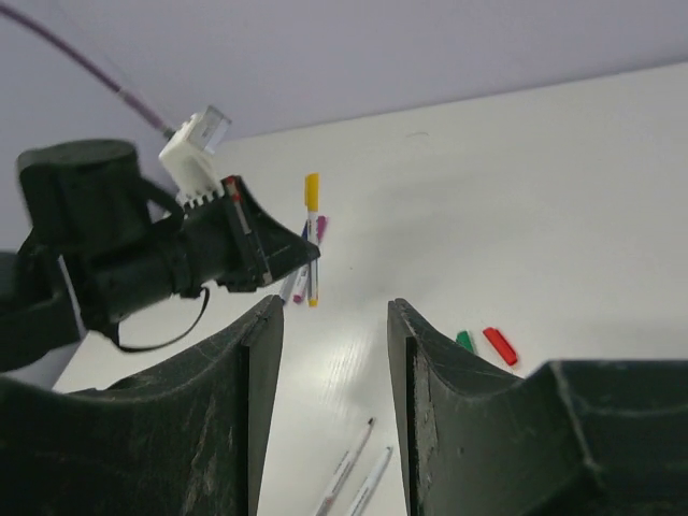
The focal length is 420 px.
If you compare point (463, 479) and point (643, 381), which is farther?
point (463, 479)

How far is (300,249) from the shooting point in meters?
0.414

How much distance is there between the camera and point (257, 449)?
4.17 inches

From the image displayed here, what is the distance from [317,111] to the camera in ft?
2.547

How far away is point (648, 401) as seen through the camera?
0.116ft

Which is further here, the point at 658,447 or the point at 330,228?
the point at 330,228

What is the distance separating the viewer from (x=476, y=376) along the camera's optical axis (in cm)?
7.8

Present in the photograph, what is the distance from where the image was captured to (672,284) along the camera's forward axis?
15.04 inches

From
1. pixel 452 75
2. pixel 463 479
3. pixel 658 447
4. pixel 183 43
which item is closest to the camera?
pixel 658 447

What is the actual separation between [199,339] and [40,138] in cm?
44.2

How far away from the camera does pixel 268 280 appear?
0.364 metres

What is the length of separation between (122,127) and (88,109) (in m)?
0.066

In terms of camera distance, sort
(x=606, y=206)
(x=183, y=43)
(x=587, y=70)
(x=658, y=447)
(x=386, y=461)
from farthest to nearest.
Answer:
1. (x=183, y=43)
2. (x=587, y=70)
3. (x=606, y=206)
4. (x=386, y=461)
5. (x=658, y=447)

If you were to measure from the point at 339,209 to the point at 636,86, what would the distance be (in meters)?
0.424

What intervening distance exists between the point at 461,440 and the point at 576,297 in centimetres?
40.3

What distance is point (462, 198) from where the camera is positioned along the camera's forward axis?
54.5 centimetres

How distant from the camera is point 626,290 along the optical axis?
15.56 inches

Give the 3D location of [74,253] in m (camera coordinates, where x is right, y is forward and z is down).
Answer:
(-0.181, 0.273, -0.001)

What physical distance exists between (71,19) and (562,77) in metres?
0.819

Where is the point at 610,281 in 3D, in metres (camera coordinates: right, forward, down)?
(0.250, 0.407, 0.025)

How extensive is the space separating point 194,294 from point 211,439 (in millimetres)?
296

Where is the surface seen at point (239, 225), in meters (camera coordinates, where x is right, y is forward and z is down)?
(-0.093, 0.349, -0.025)

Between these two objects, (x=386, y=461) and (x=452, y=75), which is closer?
(x=386, y=461)
